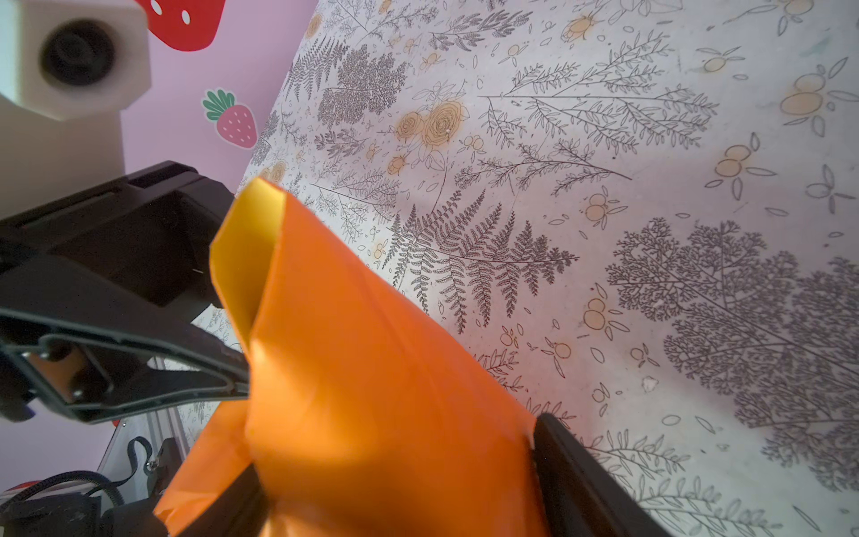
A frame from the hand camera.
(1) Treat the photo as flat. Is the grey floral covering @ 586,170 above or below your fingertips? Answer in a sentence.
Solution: The grey floral covering @ 586,170 appears above the fingertips in the photo.
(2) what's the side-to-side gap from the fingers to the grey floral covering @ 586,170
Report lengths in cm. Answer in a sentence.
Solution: The lateral move that lines the hand up with the grey floral covering @ 586,170 is 10.3cm to the right.
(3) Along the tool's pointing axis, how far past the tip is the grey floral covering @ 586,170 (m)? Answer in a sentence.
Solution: The along-axis distance from the fingertips to the grey floral covering @ 586,170 works out to 0.136m.
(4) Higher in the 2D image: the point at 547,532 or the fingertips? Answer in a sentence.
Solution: The fingertips are higher in the 2D image.
